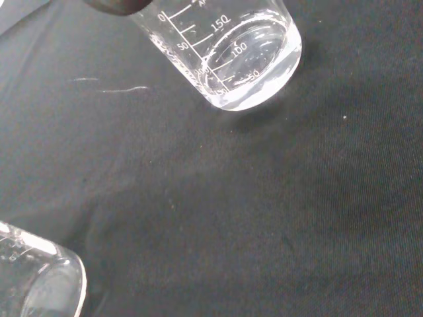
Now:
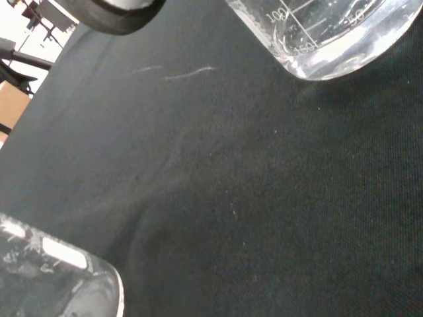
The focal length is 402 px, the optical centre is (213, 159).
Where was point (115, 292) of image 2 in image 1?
[80, 271]
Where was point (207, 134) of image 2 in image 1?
[147, 145]
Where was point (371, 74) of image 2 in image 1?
[264, 110]
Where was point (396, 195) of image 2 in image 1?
[276, 193]
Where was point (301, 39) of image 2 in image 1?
[218, 85]
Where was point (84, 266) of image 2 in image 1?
[55, 252]
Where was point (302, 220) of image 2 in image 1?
[220, 210]
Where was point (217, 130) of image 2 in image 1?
[155, 142]
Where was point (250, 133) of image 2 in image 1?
[181, 146]
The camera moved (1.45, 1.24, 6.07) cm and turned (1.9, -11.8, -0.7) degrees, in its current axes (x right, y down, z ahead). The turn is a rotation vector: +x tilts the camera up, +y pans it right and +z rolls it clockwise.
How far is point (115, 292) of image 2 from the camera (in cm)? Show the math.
Same point in image 1: (80, 271)
Lens distortion: small
Corrected for the turn = (80, 271) rotated by (-1.9, 11.8, 0.7) degrees = (165, 279)
Disparity in x = 165 - 115 = 50 px
Pixels from centre = 165 - 213 = -48 px
Depth = (focal length * move right - pixels from centre * move ahead) / disparity = (402 * 1.45 - (-48) * 6.07) / 50 = (582.9 - (-291.36)) / 50 = 874.26 / 50 = 17.5 cm
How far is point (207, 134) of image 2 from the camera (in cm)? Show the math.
Same point in image 1: (147, 145)
Lens distortion: small
Corrected for the turn = (147, 145) rotated by (-1.9, 11.8, 0.7) degrees = (230, 158)
Disparity in y = 158 - 134 = 24 px
Pixels from centre = 158 - 159 = -1 px
Depth = (focal length * move down - pixels from centre * move ahead) / disparity = (402 * 1.24 - (-1) * 6.07) / 24 = (498.48 - (-6.07)) / 24 = 504.55 / 24 = 21.0 cm
